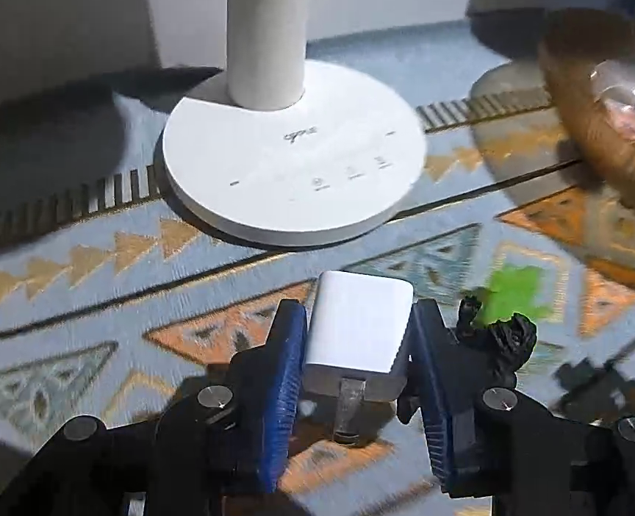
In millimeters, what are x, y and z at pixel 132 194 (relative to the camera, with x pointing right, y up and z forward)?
(-105, 33, 239)

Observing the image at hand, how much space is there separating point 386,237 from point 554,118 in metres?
0.20

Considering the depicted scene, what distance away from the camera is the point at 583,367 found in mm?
192

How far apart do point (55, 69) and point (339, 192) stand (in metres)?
0.22

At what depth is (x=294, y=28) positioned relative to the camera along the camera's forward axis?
22.5 cm

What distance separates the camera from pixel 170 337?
0.19m

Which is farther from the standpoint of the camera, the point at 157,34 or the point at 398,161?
the point at 157,34

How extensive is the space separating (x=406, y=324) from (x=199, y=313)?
4.57 inches

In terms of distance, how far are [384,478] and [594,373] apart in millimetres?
117

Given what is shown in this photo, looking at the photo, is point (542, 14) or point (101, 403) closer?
point (101, 403)

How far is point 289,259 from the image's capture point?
222 mm

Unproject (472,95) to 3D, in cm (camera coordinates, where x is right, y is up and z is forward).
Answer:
(12.0, 12.4, 31.8)

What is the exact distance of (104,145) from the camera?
0.850ft

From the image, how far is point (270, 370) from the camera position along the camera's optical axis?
0.310 feet

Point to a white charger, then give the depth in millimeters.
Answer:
[359, 329], 114 millimeters

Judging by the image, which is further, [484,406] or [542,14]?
[542,14]

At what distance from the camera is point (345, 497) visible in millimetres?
158

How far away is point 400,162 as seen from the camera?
0.800 ft
